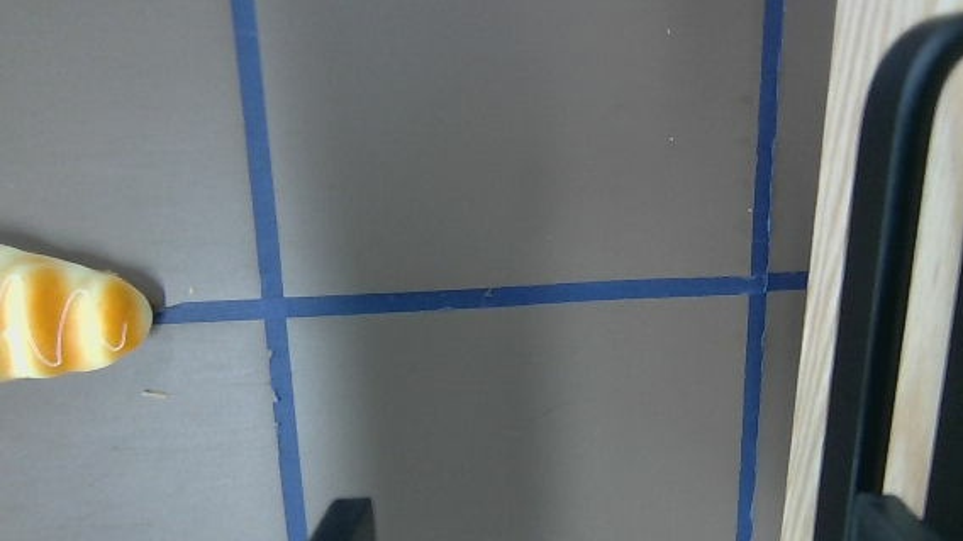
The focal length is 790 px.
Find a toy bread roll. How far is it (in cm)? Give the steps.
Position in the image: (70, 316)
Endpoints: (76, 265), (76, 370)
Size in pixels = 370 - 265 = 105 px
Physical size ≈ 4.5 cm
Distance = focal length · physical size / size in pixels = 790 · 4.5 / 105 = 33.9 cm
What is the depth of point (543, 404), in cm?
40.3
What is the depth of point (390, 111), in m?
0.35
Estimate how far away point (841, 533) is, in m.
0.15
